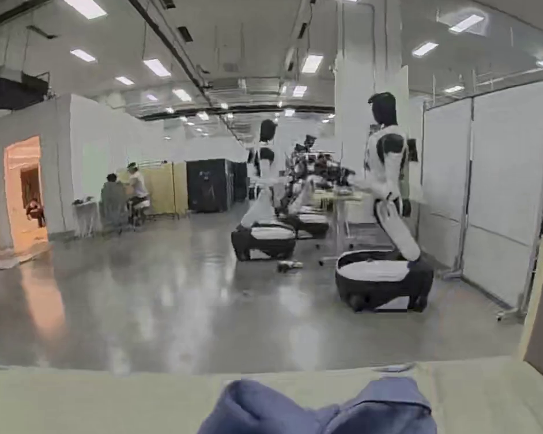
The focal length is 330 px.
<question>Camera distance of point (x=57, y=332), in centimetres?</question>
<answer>212.0</answer>
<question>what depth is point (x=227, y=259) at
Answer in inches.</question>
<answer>151.0</answer>
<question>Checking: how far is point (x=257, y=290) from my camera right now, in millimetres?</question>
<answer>2759</answer>
